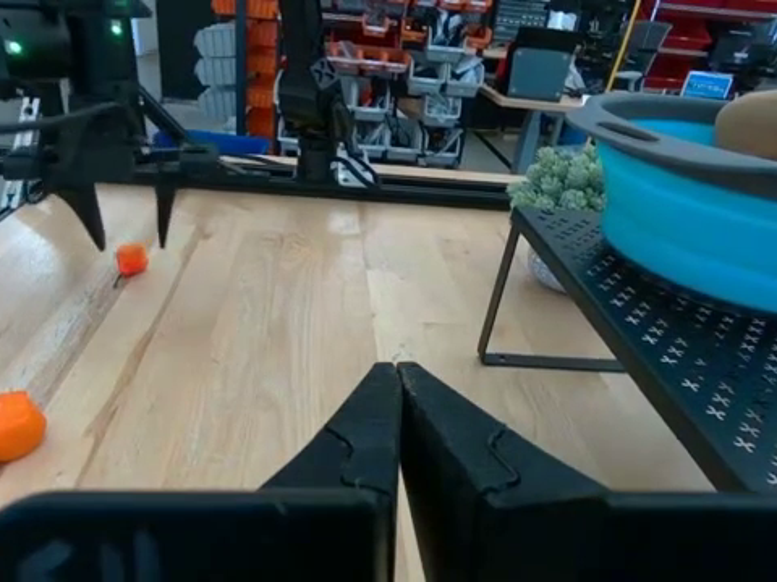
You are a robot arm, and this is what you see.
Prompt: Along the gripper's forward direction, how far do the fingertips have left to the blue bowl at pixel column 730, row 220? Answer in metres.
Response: 0.129 m forward.

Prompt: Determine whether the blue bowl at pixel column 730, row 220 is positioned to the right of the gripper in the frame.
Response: Yes.

